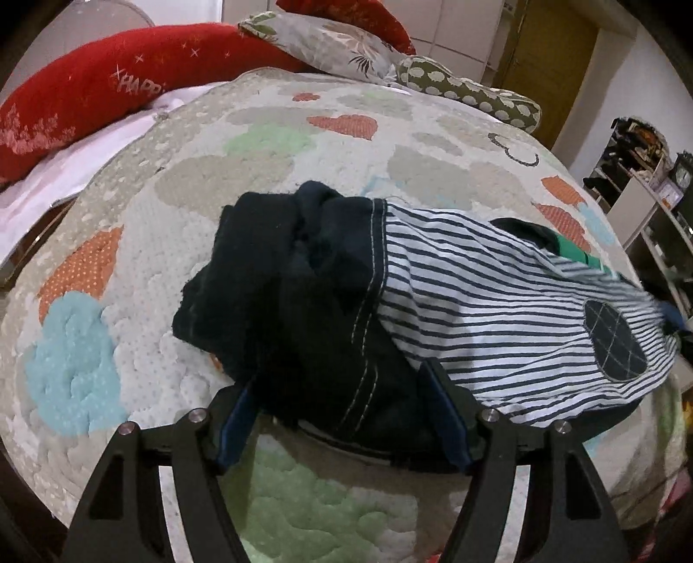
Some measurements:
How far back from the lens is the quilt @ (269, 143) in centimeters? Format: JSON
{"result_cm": 23.5}
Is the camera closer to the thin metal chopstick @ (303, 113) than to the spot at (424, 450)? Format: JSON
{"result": null}
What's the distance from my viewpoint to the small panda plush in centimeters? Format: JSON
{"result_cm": null}
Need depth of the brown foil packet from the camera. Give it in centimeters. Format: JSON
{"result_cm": null}
